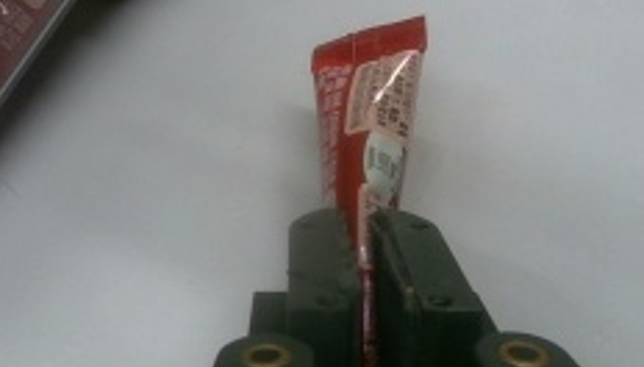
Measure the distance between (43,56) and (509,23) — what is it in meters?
0.133

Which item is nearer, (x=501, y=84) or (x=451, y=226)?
(x=451, y=226)

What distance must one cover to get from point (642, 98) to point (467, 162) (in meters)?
0.055

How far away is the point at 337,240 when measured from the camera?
9.3 centimetres

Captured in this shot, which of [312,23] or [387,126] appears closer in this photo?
[387,126]

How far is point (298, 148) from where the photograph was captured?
15.2 centimetres

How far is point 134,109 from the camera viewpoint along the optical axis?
15.7 cm

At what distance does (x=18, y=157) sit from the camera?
148mm

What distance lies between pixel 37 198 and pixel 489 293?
4.21 inches

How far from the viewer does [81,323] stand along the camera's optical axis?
12.5 cm

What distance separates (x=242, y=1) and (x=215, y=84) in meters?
0.034

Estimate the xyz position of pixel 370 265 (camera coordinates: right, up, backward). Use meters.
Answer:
(0.007, -0.013, -0.094)

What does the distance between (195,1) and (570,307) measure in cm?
13.2

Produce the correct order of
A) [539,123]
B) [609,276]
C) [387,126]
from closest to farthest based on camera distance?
1. [387,126]
2. [609,276]
3. [539,123]

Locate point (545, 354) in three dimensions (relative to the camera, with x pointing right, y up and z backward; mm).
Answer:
(26, -20, -71)

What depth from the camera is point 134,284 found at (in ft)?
0.426

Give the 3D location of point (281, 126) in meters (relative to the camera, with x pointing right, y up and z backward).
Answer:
(-0.010, 0.014, -0.156)

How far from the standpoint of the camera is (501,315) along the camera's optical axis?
0.130 m

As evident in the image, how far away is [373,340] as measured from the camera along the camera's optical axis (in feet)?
0.288

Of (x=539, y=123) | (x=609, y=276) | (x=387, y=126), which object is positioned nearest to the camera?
(x=387, y=126)

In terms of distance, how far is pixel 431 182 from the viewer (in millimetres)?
148

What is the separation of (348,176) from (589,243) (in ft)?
0.222

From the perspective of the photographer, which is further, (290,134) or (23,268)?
(290,134)
